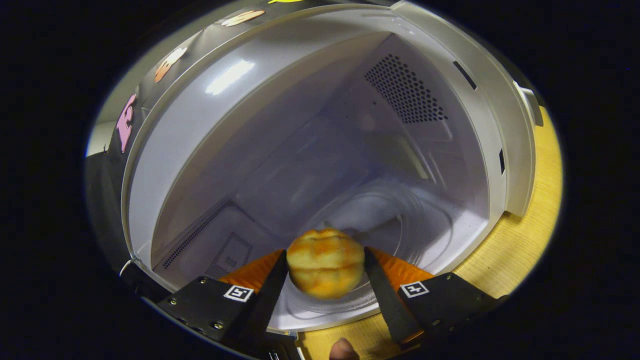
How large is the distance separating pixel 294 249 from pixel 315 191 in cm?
15.0

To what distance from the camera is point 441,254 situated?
9.7 cm

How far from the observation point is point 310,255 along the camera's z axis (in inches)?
4.43

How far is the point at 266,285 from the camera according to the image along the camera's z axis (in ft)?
0.258

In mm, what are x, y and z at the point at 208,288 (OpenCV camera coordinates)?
(-63, 64, 54)

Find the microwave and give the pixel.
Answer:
(320, 140)

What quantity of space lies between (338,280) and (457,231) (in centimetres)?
10.9

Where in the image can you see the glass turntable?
[400, 220]

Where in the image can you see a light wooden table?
(520,240)

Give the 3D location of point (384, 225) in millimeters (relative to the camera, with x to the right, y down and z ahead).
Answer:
(65, 49, 164)

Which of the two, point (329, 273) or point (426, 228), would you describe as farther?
point (426, 228)

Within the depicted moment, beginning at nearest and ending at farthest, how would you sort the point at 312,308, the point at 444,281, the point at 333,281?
the point at 444,281, the point at 333,281, the point at 312,308

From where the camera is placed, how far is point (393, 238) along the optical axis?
14.4cm

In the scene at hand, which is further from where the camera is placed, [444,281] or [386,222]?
[386,222]

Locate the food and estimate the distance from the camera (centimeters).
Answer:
(325,263), 10.6 centimeters

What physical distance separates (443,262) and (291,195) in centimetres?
23.0

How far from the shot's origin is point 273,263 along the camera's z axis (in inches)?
4.33

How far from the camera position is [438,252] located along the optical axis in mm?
100

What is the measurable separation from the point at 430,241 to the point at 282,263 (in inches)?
5.03

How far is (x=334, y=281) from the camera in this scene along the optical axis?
0.099 meters

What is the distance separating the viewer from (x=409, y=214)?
0.499 feet
